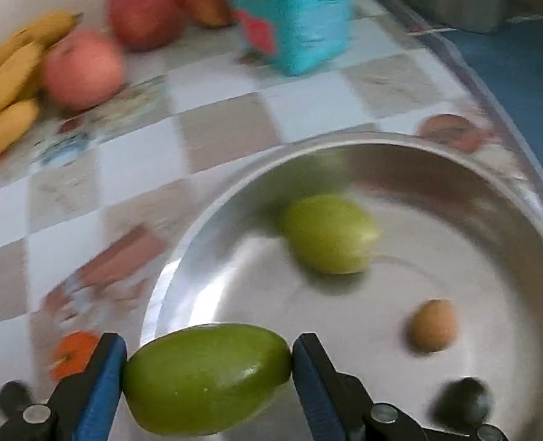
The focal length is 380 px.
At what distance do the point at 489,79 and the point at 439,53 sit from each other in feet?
0.156

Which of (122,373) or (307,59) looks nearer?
(122,373)

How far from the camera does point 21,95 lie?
0.912ft

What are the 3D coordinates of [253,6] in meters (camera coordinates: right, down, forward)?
(-0.007, -0.153, 0.240)

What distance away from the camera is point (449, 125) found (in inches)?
9.52

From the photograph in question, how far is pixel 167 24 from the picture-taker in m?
0.306

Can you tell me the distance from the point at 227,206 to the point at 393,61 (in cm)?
19.2

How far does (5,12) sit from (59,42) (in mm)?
111

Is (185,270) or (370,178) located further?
(370,178)

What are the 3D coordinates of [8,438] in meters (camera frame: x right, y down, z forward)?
(-0.052, 0.045, 0.054)

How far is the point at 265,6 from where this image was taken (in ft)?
0.751

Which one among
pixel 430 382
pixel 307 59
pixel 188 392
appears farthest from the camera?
pixel 307 59

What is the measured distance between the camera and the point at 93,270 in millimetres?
220

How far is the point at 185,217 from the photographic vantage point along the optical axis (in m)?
0.230

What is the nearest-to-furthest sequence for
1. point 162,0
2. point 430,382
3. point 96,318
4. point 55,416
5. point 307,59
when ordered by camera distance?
point 55,416 → point 430,382 → point 96,318 → point 307,59 → point 162,0

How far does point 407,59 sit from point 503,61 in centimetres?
10.0

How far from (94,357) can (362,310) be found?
0.464ft

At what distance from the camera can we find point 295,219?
0.633ft

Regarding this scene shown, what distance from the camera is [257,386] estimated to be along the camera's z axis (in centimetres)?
10.5

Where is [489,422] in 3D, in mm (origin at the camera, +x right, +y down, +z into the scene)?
(120, 101, 154)

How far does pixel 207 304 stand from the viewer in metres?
0.196

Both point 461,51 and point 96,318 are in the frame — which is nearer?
point 96,318

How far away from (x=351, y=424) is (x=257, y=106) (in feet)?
0.766
